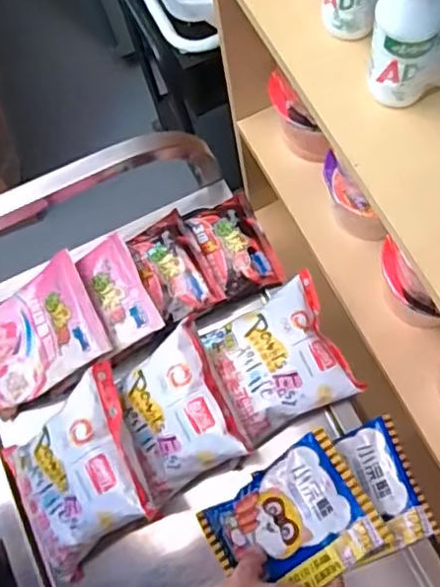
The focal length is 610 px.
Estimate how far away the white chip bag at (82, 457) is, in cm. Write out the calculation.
Endpoints: (108, 362), (65, 579)
True span: about 22.2 cm
Span in the image = sqrt((108 - 65)^2 + (579 - 362)^2) = 221 px
Distance from the camera = focal length * true span / span in the image = 610 * 22.2 / 221 = 61.3 cm
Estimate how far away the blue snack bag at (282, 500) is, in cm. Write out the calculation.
Endpoints: (222, 568), (357, 482)
True span: about 16.7 cm
Span in the image = sqrt((357 - 222)^2 + (568 - 482)^2) = 160 px
Distance from the camera = focal length * true span / span in the image = 610 * 16.7 / 160 = 63.7 cm
